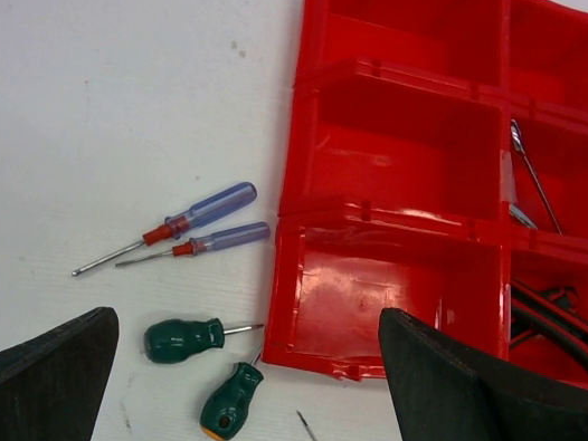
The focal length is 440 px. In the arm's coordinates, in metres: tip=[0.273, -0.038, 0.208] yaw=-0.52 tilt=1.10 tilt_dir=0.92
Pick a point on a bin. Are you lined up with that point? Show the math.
Bin: pixel (288, 219)
Going straight down, the gripper lands at: (198, 339)
Offset right in the picture ≈ 0.069 m
Offset up in the picture ≈ 0.095 m
Picture right, in the arm's axes = (cos(yaw), sin(yaw)) = (cos(-0.52), sin(-0.52)) = (0.868, -0.497)
Picture up, in the arm's axes = (-sin(yaw), cos(yaw)) = (0.497, 0.868)
Move = offset right · picture right + offset up · picture up = 0.069 · (0.868, -0.497) + 0.095 · (0.497, 0.868) = (0.107, 0.048) m
Goal = tip + move = (0.273, -0.038) + (0.107, 0.048) = (0.380, 0.010) m
Distance to move = √(0.107² + 0.048²) = 0.117 m
Lined up (within 0.02 m)? 0.117 ≥ 0.02, so no
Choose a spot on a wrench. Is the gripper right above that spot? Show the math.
Wrench: pixel (518, 138)
Going straight down, the gripper lands at: (198, 339)
Offset right in the picture ≈ 0.264 m
Offset up in the picture ≈ 0.167 m
Picture right, in the arm's axes = (cos(yaw), sin(yaw)) = (cos(-0.52), sin(-0.52)) = (0.868, -0.497)
Picture up, in the arm's axes = (-sin(yaw), cos(yaw)) = (0.497, 0.868)
Move = offset right · picture right + offset up · picture up = 0.264 · (0.868, -0.497) + 0.167 · (0.497, 0.868) = (0.312, 0.014) m
Goal = tip + move = (0.273, -0.038) + (0.312, 0.014) = (0.585, -0.024) m
Distance to move = √(0.312² + 0.014²) = 0.312 m
Lined up (within 0.02 m)? 0.312 ≥ 0.02, so no
